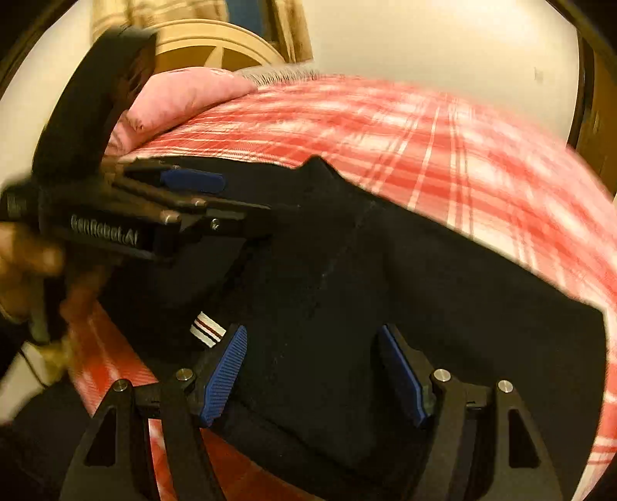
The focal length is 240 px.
The spot at (x=298, y=194) is less than 19 in from camera, true? Answer: yes
The spot at (x=167, y=142) is less than 10 in from camera, true? Answer: no
The pink pillow at pixel (x=181, y=96) is less than 10 in from camera, true? Answer: no
The spot at (x=361, y=86) is less than 50 in from camera, true? Answer: yes
